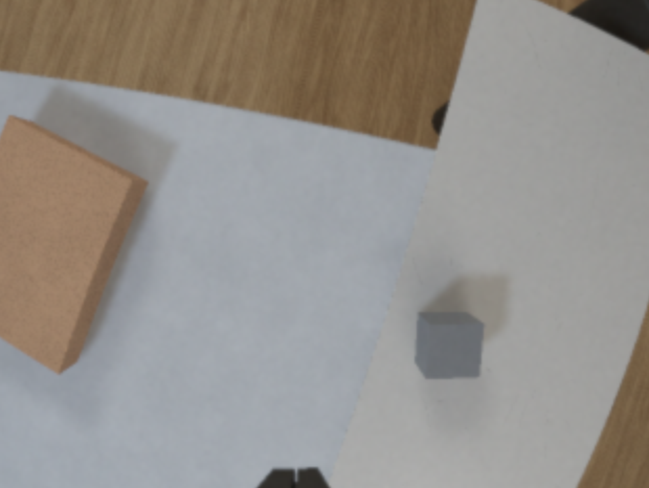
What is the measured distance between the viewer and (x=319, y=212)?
40.8 cm

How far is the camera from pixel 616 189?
412mm

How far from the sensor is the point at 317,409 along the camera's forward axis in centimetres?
42.1

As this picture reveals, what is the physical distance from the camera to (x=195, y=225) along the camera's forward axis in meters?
0.407

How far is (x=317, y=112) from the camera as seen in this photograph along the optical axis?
1.272 m

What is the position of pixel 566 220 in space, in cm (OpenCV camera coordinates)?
(21.3, -1.9, 41.3)

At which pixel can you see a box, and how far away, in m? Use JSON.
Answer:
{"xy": [42, 241], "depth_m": 0.364}

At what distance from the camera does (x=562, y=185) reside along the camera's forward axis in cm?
41.0

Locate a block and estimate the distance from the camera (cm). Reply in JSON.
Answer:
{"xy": [449, 344], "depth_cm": 37.3}

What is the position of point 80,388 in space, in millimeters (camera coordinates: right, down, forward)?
(-222, 134, 415)

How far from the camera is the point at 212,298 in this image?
412 millimetres

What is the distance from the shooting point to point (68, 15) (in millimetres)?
1228
